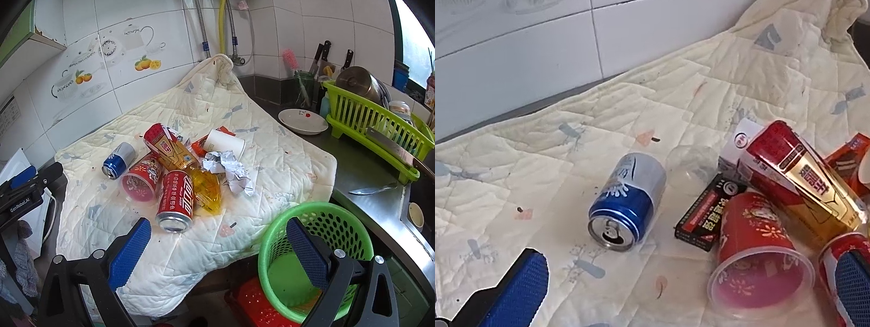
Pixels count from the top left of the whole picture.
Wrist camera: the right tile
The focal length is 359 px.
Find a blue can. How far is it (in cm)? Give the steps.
Position in the image: (627, 199)
Edge pixels: (601, 189), (654, 213)
Size in the image = √((654 − 601)² + (213 − 189)²) = 58 px
True size ≈ 6.4 cm
Distance from the camera = focal length × true size / size in the image = 359 × 6.4 / 58 = 39.6 cm
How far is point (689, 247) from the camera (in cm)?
38.5
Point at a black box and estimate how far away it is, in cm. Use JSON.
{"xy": [709, 212], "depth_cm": 40.0}
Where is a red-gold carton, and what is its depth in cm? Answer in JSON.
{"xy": [798, 176], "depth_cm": 33.5}
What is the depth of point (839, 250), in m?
0.292
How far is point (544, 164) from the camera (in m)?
0.470
